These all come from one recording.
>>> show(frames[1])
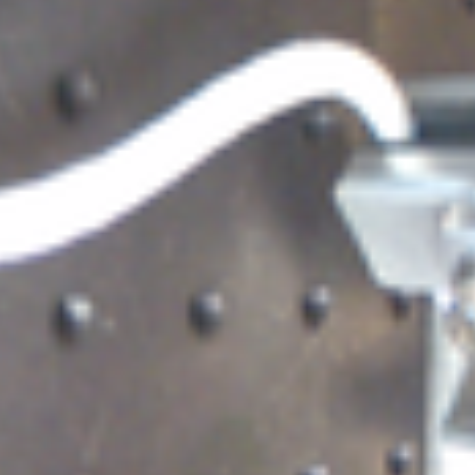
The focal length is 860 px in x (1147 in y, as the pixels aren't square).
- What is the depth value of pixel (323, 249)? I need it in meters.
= 0.155
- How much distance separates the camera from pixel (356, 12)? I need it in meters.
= 0.160
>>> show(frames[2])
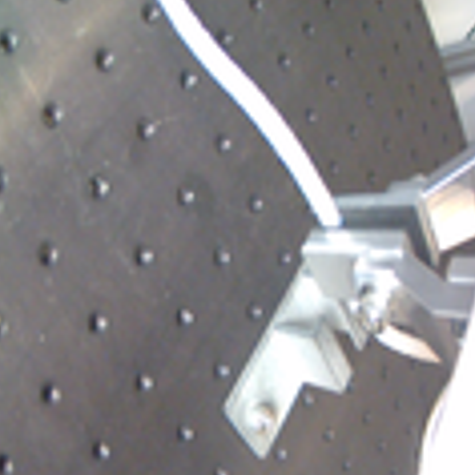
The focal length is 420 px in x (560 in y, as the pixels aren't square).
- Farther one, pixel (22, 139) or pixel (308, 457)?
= pixel (308, 457)
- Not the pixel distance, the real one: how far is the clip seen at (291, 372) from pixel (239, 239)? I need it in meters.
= 0.053
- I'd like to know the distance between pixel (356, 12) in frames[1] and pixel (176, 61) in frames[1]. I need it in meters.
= 0.043
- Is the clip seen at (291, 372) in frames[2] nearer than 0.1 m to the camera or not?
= No.
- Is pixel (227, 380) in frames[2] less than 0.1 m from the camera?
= No.
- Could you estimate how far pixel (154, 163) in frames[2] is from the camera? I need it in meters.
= 0.152
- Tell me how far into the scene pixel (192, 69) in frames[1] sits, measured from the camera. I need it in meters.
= 0.136
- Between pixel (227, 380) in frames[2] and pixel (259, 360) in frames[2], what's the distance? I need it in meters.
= 0.016
